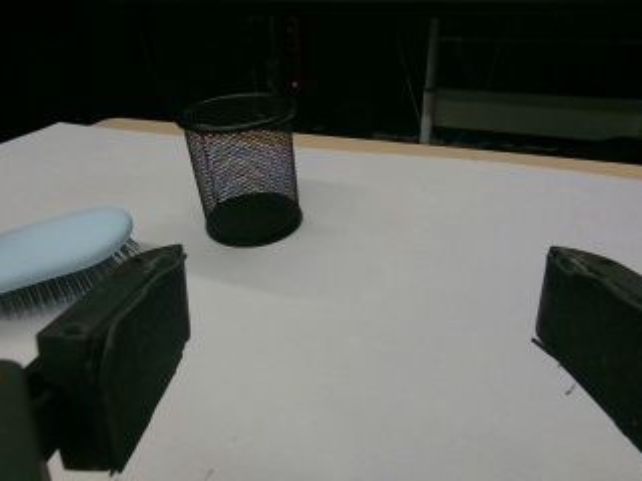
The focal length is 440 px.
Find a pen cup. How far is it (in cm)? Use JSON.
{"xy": [235, 195], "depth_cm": 32.4}
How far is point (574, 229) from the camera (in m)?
0.350
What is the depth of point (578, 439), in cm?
20.1
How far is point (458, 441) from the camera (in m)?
0.203
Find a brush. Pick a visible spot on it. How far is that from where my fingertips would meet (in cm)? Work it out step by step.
Where the fingertips would meet: pixel (358, 264), depth ≈ 11.2 cm
Brush: pixel (33, 267), depth ≈ 27.6 cm
Ahead = object depth - fingertip depth = 27.6 - 11.2 = 16.4 cm
Right of the fingertips ≈ -19.4 cm
Down from the fingertips ≈ 1.1 cm
Distance = √(ahead² + right² + down²) = √(16.4² + (-19.4)² + 1.1²) = 25.4 cm
